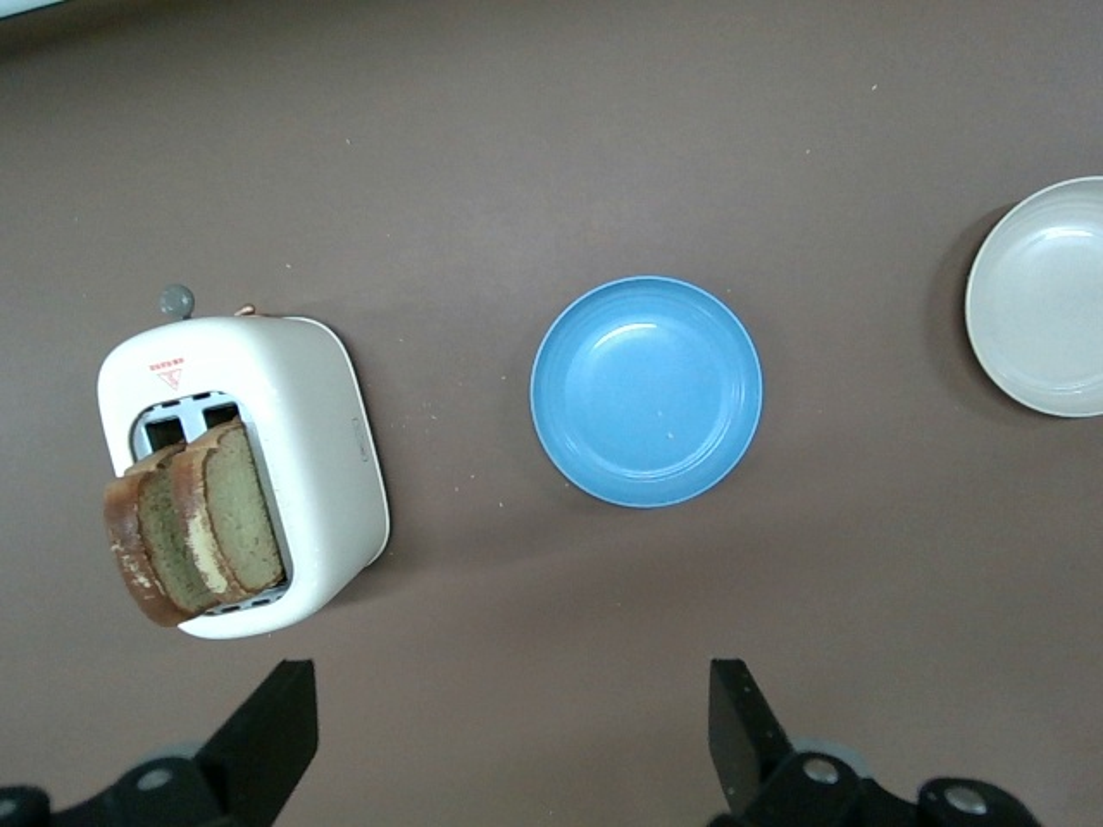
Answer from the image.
(1) I'm trying to figure out if the toaster at pixel x=278, y=371 or the blue plate at pixel x=645, y=371 is closer to the camera. Which? Answer in JSON.
Solution: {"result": "toaster"}
(2) To pick up the blue plate at pixel x=645, y=371, how wide is it across, in millimetres? Answer in JSON.
Solution: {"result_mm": 197}
(3) distance from the blue plate at pixel x=645, y=371 to the toaster at pixel x=278, y=371, in millimetres? Answer in JSON.
Solution: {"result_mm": 299}
